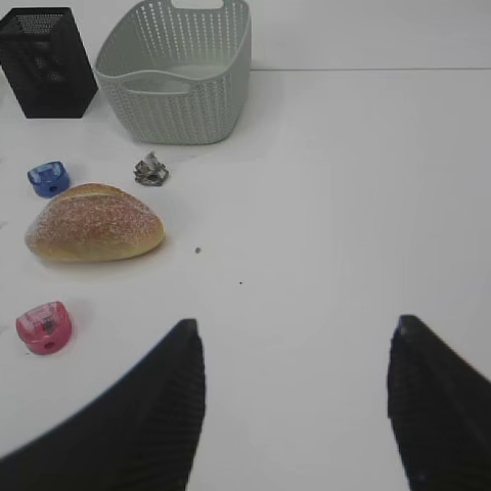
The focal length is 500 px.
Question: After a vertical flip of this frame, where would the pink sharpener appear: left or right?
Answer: left

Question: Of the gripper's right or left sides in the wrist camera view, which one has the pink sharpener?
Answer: left

